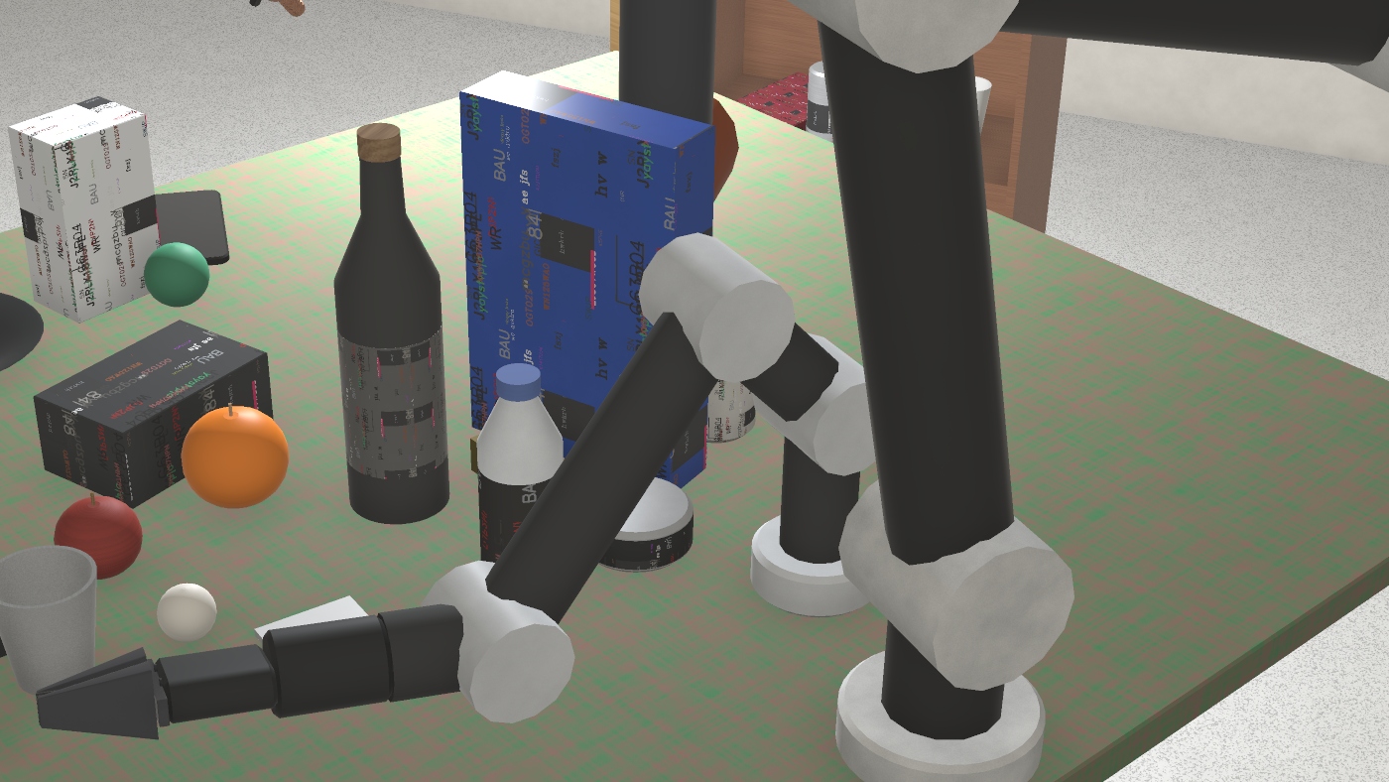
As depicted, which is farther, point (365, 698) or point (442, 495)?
point (442, 495)

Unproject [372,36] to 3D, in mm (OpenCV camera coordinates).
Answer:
(-662, -730, 4337)

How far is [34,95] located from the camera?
402.2cm

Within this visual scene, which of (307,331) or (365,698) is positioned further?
(307,331)

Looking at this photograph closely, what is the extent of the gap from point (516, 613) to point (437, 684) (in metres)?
0.065

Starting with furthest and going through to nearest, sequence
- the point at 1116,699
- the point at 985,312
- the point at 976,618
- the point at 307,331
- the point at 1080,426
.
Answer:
the point at 307,331 → the point at 1080,426 → the point at 1116,699 → the point at 976,618 → the point at 985,312

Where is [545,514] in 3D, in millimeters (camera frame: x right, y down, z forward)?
(-93, 77, 1310)

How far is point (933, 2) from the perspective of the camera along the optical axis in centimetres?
102.7

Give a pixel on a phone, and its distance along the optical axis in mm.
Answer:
(193,222), 2005 mm

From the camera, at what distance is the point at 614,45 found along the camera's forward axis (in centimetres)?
399.0

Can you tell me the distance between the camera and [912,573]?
125.7 cm

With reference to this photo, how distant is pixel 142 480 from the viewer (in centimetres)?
158.8

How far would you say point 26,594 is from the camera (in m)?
1.409

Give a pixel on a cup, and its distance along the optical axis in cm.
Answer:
(49,628), 135.8 cm

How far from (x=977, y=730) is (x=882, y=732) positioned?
2.34 inches

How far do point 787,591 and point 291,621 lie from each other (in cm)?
34.5

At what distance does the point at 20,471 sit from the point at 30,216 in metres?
0.294

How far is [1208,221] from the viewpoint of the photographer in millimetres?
3635

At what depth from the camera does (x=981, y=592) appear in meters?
1.238
